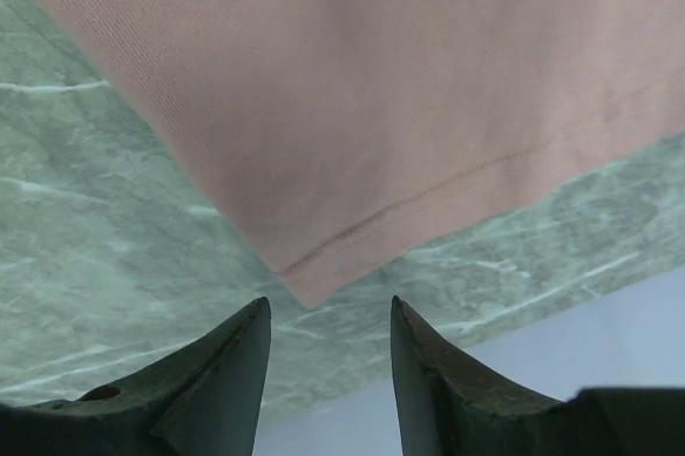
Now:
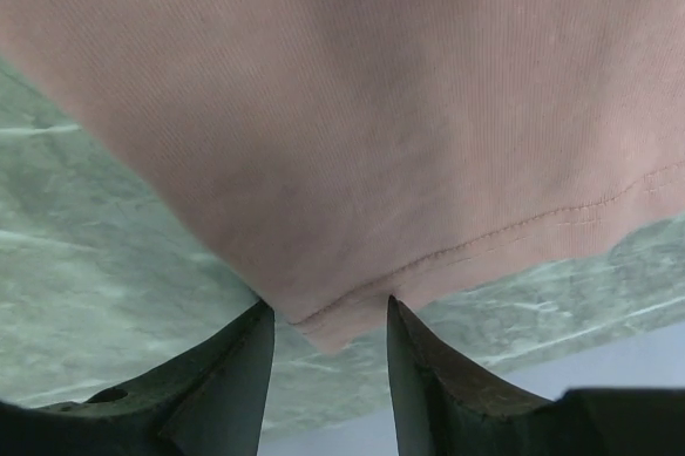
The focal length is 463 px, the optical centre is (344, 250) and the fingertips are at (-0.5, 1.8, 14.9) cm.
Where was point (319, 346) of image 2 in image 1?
[301, 298]
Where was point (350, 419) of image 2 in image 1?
[337, 396]
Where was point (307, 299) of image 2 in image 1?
[289, 247]
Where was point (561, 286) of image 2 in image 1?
[514, 243]
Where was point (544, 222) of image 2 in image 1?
[486, 172]
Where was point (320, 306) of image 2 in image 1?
[300, 255]
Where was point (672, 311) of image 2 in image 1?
[622, 272]
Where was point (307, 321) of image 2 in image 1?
[290, 270]
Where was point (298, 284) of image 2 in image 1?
[280, 231]
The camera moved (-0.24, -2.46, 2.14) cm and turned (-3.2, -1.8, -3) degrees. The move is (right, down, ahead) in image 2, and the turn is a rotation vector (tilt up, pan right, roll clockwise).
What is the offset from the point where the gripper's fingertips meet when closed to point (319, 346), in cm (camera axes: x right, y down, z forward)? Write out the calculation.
Match in image 1: (301, 298)
Lens distortion: small
Corrected for the turn = (301, 298) rotated by (3.2, 1.8, 3) degrees = (314, 270)
Shift in y = 270 - 346 = -76 px
Pixels from centre = 270 - 250 = 20 px
Depth = (focal length * move down - pixels from centre * move ahead) / shift = (463 * (-2.46) - 20 * 2.14) / (-76) = (-1138.98 - 42.8) / (-76) = -1181.78 / (-76) = 15.5 cm
Right of the camera = (x - centre x) * depth / focal length = (319 - 344) * 15.5 / 463 = -0.8 cm
Down from the camera = (y - centre y) * depth / focal length = (346 - 250) * 15.5 / 463 = 3.2 cm
From the fingertips = (right, down, depth) - fingertips = (-0.8, 3.2, 15.5) - (-0.5, 1.8, 14.9) = (-0.3, 1.4, 0.6) cm
Would the fingertips close on that exact spot? maybe
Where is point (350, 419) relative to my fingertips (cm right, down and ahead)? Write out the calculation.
Match in image 1: (337, 396)
Lens distortion: small
Corrected for the turn = (337, 396) rotated by (3.2, 1.8, 3) degrees = (345, 368)
Shift in y = 368 - 419 = -51 px
Pixels from centre = 368 - 250 = 118 px
Depth = (focal length * move down - pixels from centre * move ahead) / shift = (463 * (-2.46) - 118 * 2.14) / (-51) = (-1138.98 - 252.52) / (-51) = -1391.5 / (-51) = 27.3 cm
Right of the camera = (x - centre x) * depth / focal length = (350 - 344) * 27.3 / 463 = 0.4 cm
Down from the camera = (y - centre y) * depth / focal length = (419 - 250) * 27.3 / 463 = 10.0 cm
From the fingertips = (right, down, depth) - fingertips = (0.4, 10.0, 27.3) - (-0.5, 1.8, 14.9) = (0.9, 8.2, 12.4) cm
Would the fingertips close on that exact spot? no
